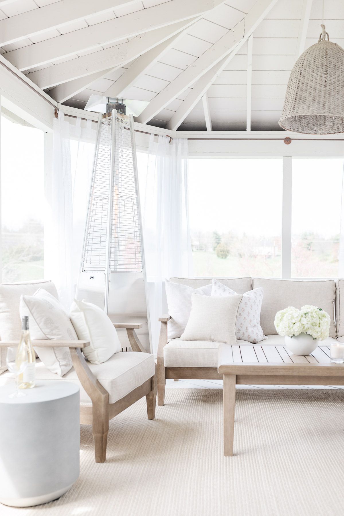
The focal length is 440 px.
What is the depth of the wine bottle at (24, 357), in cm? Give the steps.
Opposite edges: (25, 316), (25, 388)
Actual size ~ 33.0 cm
Size in the image = 388 - 316 = 72 px
Distance = focal length * actual size / size in the image = 440 * 33.0 / 72 = 201.7 cm
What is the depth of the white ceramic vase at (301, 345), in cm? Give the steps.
Opposite edges: (284, 342), (318, 342)
Actual size ~ 20.4 cm
Size in the image = 318 - 284 = 34 px
Distance = focal length * actual size / size in the image = 440 * 20.4 / 34 = 264.0 cm
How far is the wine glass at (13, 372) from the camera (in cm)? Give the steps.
Opposite edges: (8, 347), (17, 397)
Actual size ~ 22.8 cm
Size in the image = sqrt((17 - 8)**2 + (397 - 347)**2) = 51 px
Distance = focal length * actual size / size in the image = 440 * 22.8 / 51 = 196.7 cm
